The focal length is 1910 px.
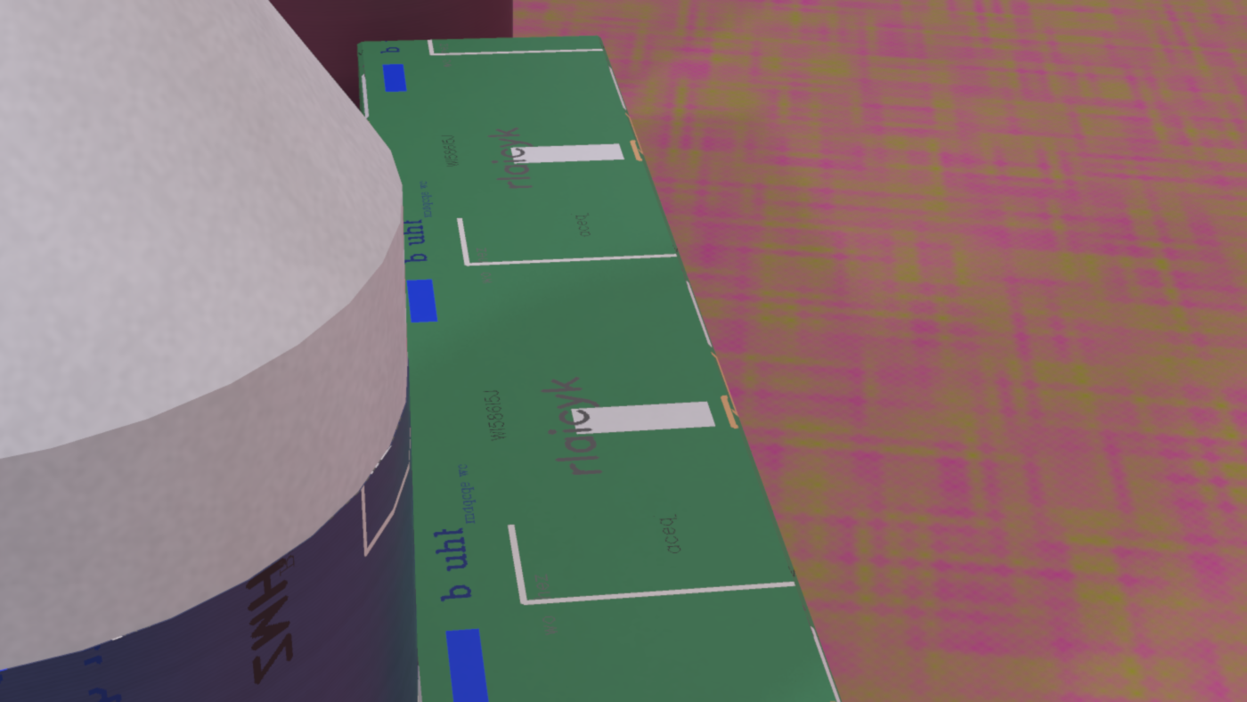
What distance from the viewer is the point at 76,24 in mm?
110

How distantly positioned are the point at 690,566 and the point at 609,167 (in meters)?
0.097

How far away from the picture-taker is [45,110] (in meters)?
0.109

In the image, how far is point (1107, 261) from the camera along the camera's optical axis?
0.346 meters

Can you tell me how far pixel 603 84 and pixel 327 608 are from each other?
19.6cm

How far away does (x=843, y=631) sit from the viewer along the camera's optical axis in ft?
0.838

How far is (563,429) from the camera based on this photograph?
22.8 centimetres

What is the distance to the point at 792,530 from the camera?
274 millimetres

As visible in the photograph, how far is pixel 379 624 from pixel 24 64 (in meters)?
0.050

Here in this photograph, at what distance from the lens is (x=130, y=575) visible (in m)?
0.114

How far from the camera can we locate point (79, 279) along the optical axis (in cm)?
10.8

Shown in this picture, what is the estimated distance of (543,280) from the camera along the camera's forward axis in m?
0.258

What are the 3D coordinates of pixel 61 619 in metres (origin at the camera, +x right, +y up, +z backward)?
(-0.033, -0.016, -0.113)

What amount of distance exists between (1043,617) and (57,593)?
0.572 feet

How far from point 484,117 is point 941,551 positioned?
0.099 meters

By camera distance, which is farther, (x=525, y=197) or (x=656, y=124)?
(x=656, y=124)

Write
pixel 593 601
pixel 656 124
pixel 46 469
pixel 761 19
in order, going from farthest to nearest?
pixel 761 19, pixel 656 124, pixel 593 601, pixel 46 469

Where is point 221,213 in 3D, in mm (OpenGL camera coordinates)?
(-24, 8, -115)

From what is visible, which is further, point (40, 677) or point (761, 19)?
point (761, 19)

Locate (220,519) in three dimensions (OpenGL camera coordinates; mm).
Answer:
(-25, -10, -117)

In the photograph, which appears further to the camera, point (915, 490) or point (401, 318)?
point (915, 490)

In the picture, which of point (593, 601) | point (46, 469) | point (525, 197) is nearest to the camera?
point (46, 469)

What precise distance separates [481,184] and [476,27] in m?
0.076
